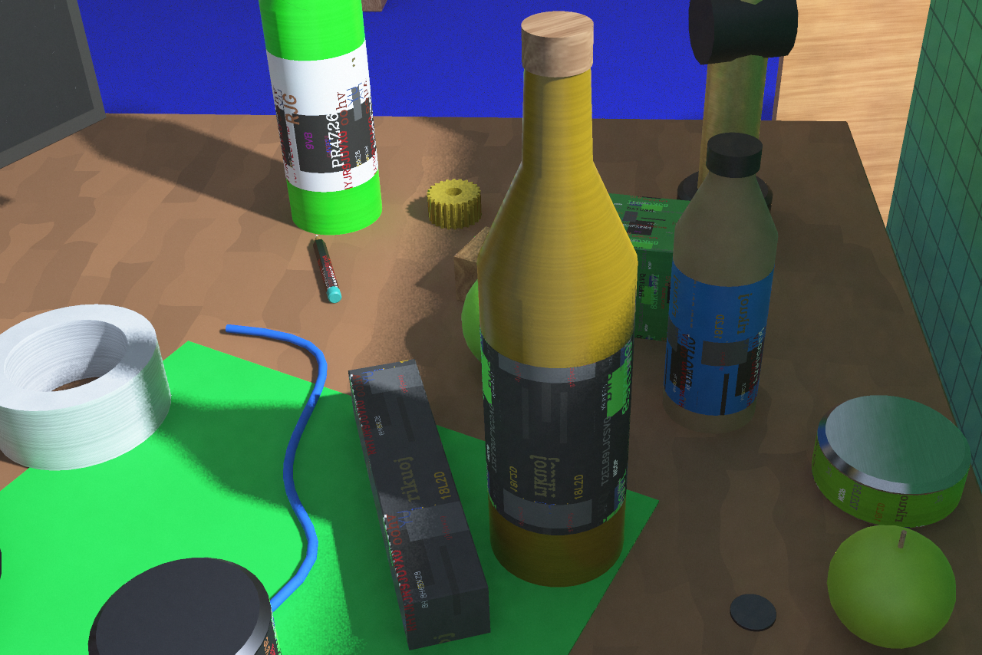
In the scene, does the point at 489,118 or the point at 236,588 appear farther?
the point at 489,118

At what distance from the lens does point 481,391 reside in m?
0.758

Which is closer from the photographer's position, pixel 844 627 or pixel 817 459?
pixel 844 627

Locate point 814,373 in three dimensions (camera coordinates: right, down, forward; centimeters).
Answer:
(21.7, 3.1, 76.2)

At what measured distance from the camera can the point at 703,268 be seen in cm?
65.0

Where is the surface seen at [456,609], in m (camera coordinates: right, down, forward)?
(-0.017, 0.143, 0.575)

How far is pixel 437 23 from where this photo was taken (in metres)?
3.150

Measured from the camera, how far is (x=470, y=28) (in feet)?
10.200

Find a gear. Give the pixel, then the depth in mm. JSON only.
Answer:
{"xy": [454, 204], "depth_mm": 917}

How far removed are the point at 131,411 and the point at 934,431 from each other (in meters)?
0.483

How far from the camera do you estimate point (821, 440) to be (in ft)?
2.163

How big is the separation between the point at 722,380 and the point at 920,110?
0.479 metres

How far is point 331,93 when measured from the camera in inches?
33.83

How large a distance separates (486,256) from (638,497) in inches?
8.46

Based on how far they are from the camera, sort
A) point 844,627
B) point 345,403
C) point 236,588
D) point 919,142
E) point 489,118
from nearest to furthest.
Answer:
point 236,588 → point 844,627 → point 345,403 → point 919,142 → point 489,118

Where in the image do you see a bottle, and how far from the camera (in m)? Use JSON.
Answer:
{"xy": [720, 292], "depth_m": 0.654}

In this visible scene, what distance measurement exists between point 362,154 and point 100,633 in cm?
51.6

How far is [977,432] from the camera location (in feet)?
2.792

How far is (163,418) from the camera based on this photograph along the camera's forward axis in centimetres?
74.0
